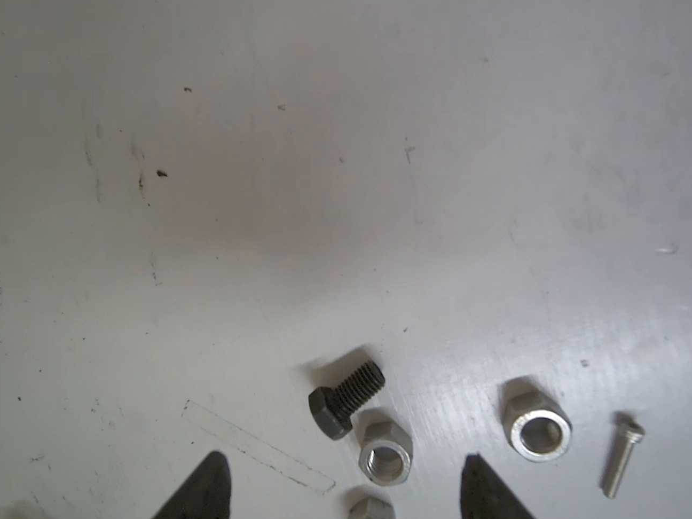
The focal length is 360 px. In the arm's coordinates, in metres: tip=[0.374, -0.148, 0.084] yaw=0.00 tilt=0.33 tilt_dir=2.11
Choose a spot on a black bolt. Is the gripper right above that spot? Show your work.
Black bolt: at (334, 403)
Spot straight below the gripper: (370, 362)
Offset right in the picture ≈ -0.016 m
Offset up in the picture ≈ -0.016 m
Picture right, in the arm's axes = (cos(yaw), sin(yaw)) = (cos(0.00), sin(0.00)) = (1.000, 0.000)
Picture up, in the arm's axes = (-sin(yaw), cos(yaw)) = (0.000, 1.000)
Move = offset right * picture right + offset up * picture up = -0.016 * (1.000, 0.000) + (-0.016) * (0.000, 1.000) = (-0.016, -0.016) m
New position = tip + move = (0.374, -0.148) + (-0.016, -0.016) = (0.358, -0.164) m
Length of the move = sqrt((-0.016)^2 + (-0.016)^2) = 0.023 m
Lined up (within 0.02 m)? 0.023 >= 0.02, so no
